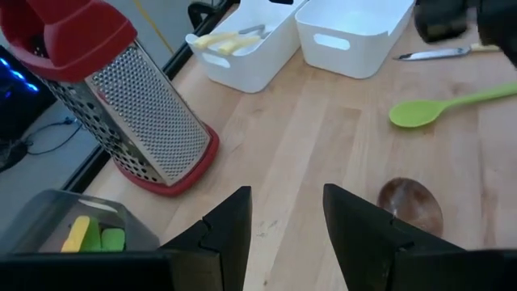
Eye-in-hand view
Please say if the white tray at x=336, y=31 is on the left or right of the tool.
Right.

If I'm looking through this camera, how far away is the white tray at x=336, y=31?
354 mm.

Could you work out the full three-part move from my fingertips to the pale yellow handle at x=236, y=44?
Left: 47 mm, then up: 68 mm, then forward: 312 mm.

